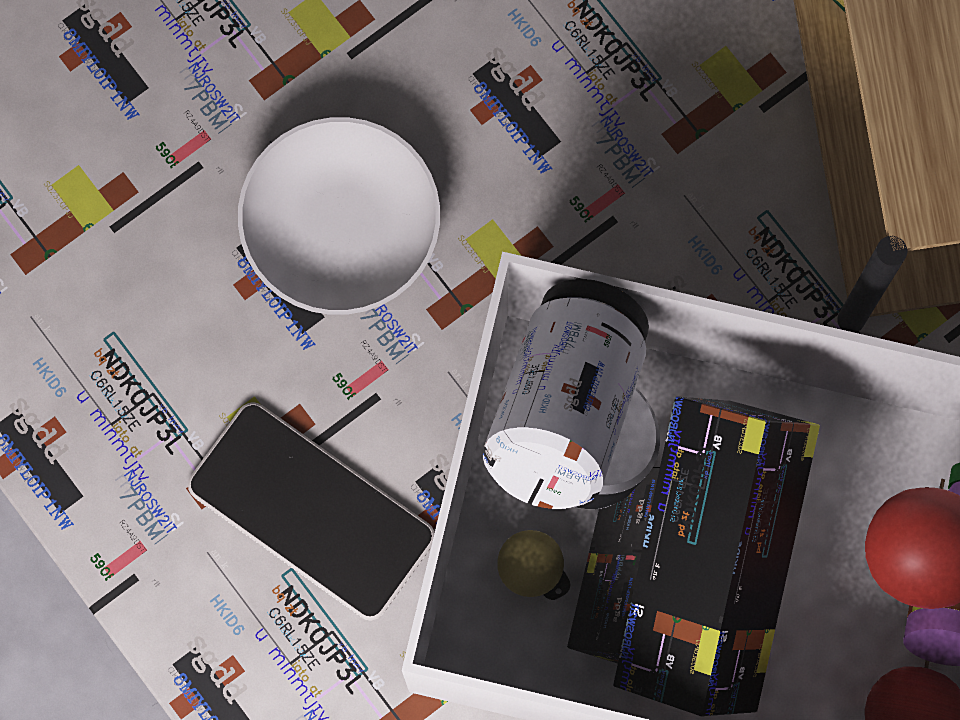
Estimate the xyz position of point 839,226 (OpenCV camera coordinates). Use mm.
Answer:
(237, -88, 2030)

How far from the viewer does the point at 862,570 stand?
199.4 cm

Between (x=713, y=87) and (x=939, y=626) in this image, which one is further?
(x=713, y=87)

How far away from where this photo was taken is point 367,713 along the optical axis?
1981mm

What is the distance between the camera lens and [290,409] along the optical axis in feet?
6.620

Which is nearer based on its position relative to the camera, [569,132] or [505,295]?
[505,295]

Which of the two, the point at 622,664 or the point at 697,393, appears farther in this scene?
the point at 697,393

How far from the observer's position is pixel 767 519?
6.081 feet

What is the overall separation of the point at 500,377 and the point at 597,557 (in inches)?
5.76

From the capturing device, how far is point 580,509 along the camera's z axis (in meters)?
2.002

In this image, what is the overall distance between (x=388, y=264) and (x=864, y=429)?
33.0 cm

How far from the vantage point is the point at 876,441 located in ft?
6.593

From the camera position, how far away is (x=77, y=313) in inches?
79.92

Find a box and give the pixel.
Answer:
[715,556]

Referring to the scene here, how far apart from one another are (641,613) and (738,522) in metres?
0.088

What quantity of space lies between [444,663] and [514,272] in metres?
0.271

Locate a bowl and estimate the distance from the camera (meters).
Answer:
(338, 216), 2.037 meters

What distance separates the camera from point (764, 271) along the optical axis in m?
2.033

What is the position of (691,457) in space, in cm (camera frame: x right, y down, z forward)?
(12.8, 5.9, 185.7)
